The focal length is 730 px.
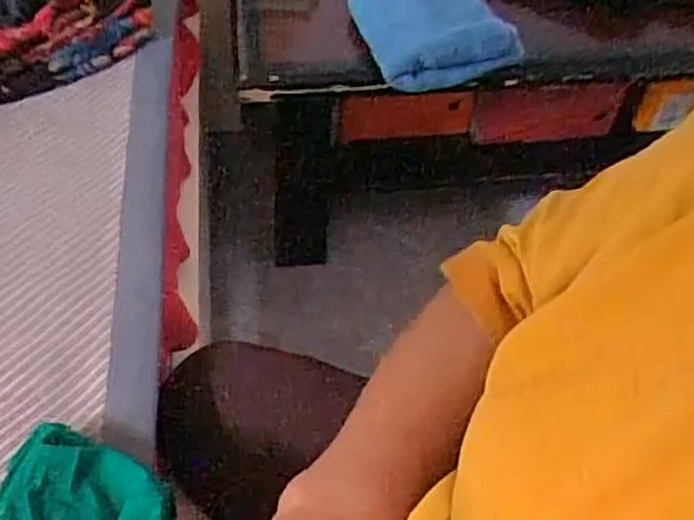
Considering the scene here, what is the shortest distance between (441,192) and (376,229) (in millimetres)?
118

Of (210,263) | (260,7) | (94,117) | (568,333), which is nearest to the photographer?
(568,333)

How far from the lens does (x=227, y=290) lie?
116.1cm

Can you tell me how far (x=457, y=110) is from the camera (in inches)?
41.97

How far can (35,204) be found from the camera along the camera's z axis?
69.5cm

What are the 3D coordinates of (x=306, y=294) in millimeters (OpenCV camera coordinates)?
(-67, 58, 1201)

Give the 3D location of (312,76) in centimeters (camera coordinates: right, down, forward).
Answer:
(-4.3, -22.0, 89.8)

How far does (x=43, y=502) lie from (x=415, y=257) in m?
0.85

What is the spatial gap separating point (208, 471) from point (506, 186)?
0.73m

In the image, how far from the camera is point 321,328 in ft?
4.00

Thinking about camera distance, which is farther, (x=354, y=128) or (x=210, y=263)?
(x=210, y=263)

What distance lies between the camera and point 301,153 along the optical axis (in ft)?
3.51

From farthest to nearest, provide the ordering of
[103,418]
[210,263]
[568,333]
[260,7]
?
1. [210,263]
2. [260,7]
3. [103,418]
4. [568,333]

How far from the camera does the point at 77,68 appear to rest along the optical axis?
31.68 inches

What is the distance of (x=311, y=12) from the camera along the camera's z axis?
3.318 feet

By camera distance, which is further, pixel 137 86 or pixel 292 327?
pixel 292 327

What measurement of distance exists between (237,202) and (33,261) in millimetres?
487

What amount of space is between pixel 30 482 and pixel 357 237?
0.79 m

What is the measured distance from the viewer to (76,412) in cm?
54.0

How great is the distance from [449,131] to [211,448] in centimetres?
63.9

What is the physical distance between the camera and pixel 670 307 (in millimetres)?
266

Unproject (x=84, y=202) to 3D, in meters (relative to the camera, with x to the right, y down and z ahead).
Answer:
(-0.257, -0.056, 0.706)

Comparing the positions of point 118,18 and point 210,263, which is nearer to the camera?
point 118,18
